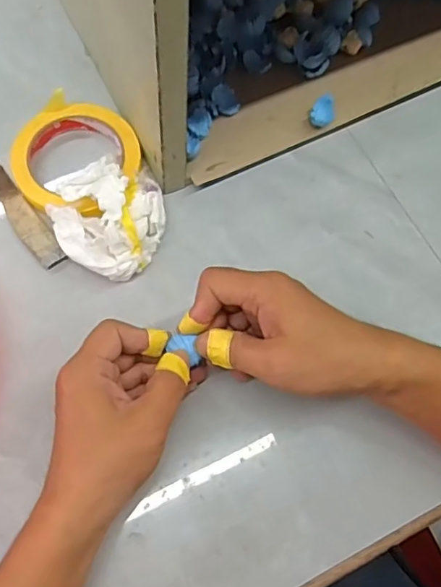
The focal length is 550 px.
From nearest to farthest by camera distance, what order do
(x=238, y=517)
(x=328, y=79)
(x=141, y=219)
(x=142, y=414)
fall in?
1. (x=142, y=414)
2. (x=238, y=517)
3. (x=141, y=219)
4. (x=328, y=79)

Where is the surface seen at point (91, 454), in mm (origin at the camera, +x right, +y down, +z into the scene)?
(-76, 95, 314)

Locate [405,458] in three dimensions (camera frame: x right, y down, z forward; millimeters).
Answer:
(135, 120, 395)

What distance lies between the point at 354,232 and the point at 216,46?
203 mm

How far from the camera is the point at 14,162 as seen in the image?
0.459 meters

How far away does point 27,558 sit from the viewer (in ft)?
0.994

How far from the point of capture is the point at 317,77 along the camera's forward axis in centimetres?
50.6

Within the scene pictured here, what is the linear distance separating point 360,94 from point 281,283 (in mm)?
238

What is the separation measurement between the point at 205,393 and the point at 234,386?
22mm

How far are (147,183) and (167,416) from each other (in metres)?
0.203

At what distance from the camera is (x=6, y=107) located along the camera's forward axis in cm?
49.4

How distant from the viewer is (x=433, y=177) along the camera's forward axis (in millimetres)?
490

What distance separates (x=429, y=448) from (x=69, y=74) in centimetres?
43.9

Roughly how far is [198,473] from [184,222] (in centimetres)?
20.3

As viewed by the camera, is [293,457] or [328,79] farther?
[328,79]

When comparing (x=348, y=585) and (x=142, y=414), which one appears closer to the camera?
(x=142, y=414)

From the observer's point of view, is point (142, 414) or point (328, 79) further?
point (328, 79)

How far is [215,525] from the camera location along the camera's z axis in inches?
14.62

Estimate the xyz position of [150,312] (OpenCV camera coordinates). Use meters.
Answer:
(-0.055, 0.016, 0.429)

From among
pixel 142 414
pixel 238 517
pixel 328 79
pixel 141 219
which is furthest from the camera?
pixel 328 79

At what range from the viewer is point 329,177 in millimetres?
485

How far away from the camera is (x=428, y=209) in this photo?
0.476 m

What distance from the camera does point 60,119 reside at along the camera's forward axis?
1.569ft
